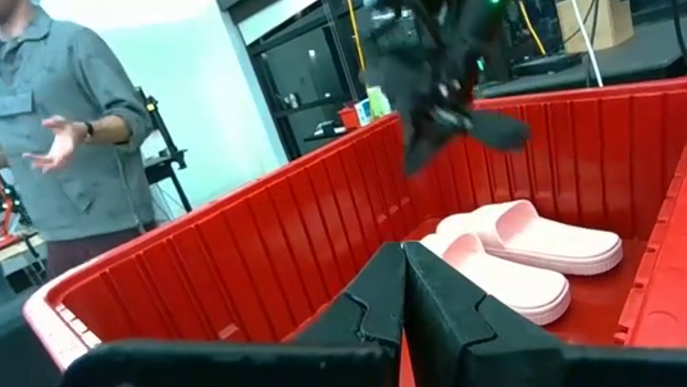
pixel (577, 264) depth estimate: 486 millimeters
pixel (250, 145) range from camera: 4926 millimeters
pixel (269, 272) z distance from camera: 522 millimeters
depth of pixel (276, 144): 5082 millimeters
